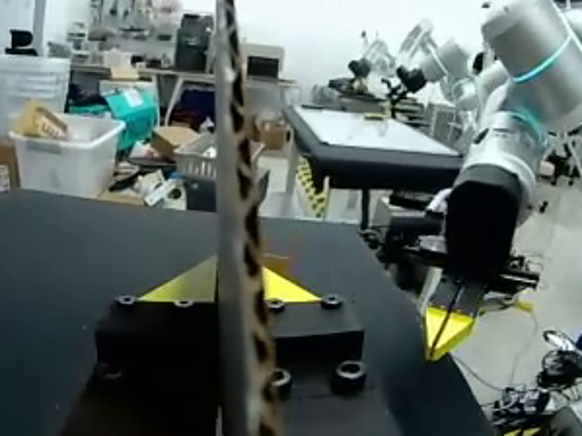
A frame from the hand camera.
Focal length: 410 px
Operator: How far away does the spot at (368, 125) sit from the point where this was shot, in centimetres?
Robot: The camera is 194.9 centimetres from the spot at (368, 125).
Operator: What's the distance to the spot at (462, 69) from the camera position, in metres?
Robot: Approximately 1.315 metres.
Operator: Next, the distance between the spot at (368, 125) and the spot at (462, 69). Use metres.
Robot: Around 0.681 metres, point to point.
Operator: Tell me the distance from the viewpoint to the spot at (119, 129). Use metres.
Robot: Approximately 1.303 metres.
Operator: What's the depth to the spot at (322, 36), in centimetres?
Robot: Around 457.2 centimetres.
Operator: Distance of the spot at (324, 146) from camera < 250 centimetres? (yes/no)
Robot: yes
